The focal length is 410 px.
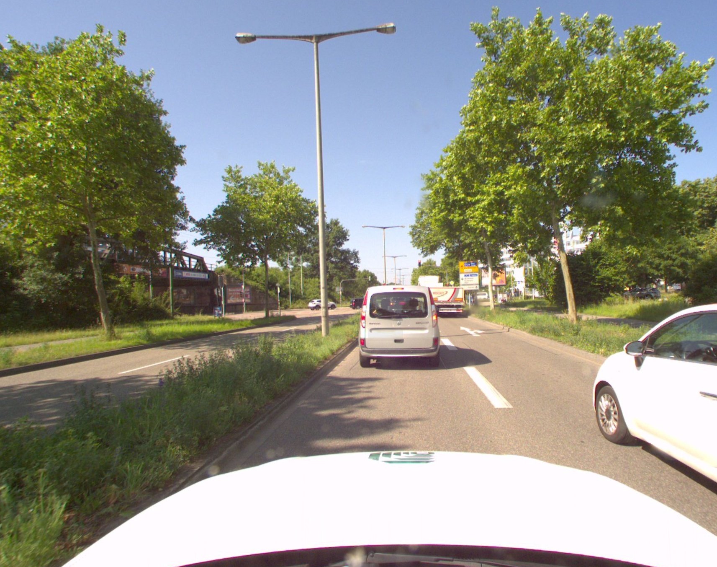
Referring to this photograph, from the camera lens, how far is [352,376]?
781 centimetres

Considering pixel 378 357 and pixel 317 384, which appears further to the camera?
pixel 378 357

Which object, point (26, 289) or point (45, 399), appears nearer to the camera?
point (45, 399)

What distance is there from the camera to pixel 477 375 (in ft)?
25.1

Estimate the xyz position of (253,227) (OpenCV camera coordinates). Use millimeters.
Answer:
(-7351, -3940, 30219)

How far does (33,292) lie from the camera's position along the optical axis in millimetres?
25969

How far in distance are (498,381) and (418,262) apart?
4325 centimetres

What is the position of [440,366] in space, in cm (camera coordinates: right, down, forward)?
(172, 170, 825)

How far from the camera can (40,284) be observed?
95.3 feet

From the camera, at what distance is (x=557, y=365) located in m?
8.35

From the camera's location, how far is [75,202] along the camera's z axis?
1663 cm

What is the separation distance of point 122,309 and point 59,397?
27591mm

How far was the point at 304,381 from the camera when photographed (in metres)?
6.93

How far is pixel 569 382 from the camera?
6715 mm

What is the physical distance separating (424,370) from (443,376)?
0.63 meters

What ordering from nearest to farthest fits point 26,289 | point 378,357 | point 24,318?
1. point 378,357
2. point 24,318
3. point 26,289

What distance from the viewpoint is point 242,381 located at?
16.9 ft

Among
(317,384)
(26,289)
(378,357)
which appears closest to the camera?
(317,384)

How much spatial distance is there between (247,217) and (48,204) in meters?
16.5

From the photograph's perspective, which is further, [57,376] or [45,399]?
[57,376]

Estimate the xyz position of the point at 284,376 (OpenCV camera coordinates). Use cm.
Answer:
(-117, 150, 675)

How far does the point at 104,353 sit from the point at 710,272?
24849 millimetres

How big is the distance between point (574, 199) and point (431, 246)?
29663 millimetres
